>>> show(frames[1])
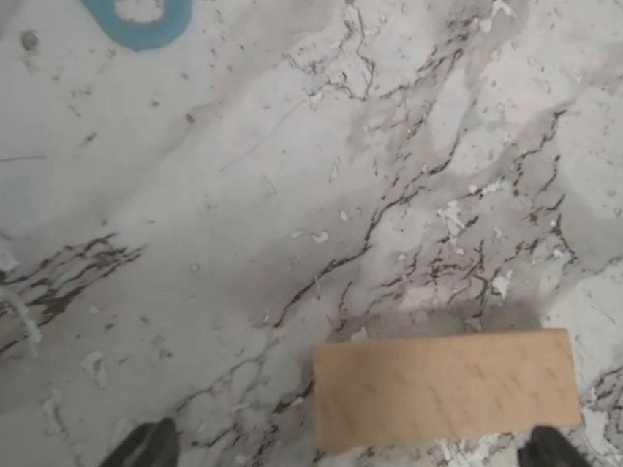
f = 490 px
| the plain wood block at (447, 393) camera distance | 14.2 cm |
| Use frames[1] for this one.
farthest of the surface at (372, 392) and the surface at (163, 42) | the surface at (163, 42) |
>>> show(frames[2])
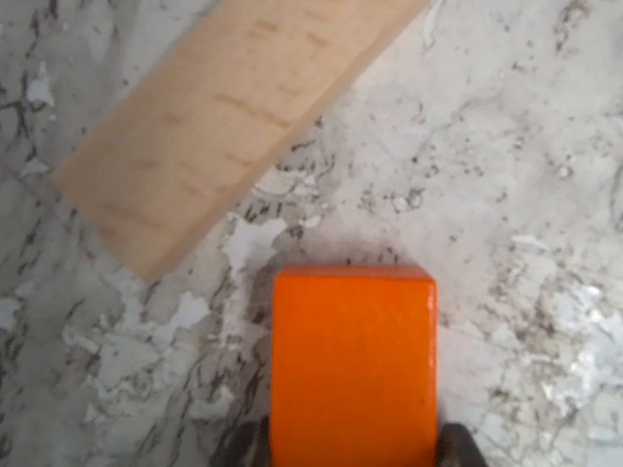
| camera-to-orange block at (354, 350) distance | 8.5 cm |
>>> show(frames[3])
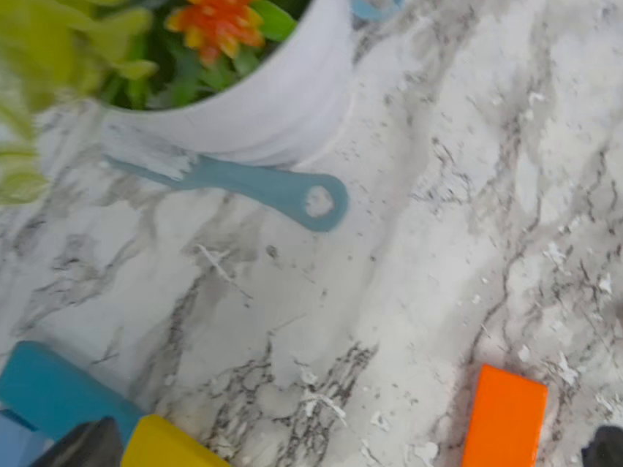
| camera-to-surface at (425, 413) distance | 24.8 cm |
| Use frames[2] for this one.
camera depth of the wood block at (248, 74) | 8.9 cm |
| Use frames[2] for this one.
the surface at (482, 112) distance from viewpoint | 9.8 cm |
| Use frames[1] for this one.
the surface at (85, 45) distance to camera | 16.2 cm |
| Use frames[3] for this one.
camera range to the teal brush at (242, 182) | 28.9 cm |
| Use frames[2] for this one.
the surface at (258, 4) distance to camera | 8.8 cm |
